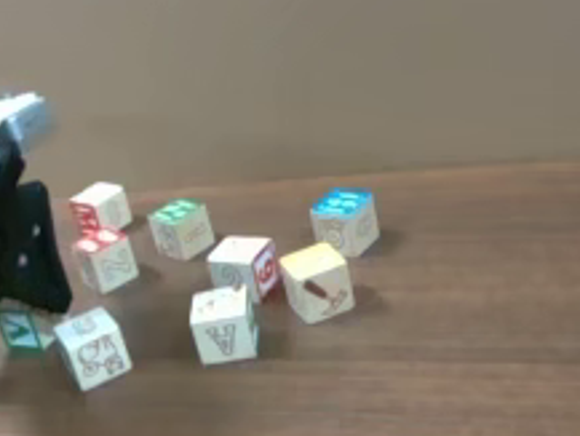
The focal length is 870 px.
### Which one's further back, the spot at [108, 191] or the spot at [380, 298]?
The spot at [108, 191]

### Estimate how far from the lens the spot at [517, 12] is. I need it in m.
0.565 m

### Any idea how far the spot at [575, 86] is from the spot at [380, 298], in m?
0.212 m

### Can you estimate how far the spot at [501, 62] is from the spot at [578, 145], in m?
0.079 m

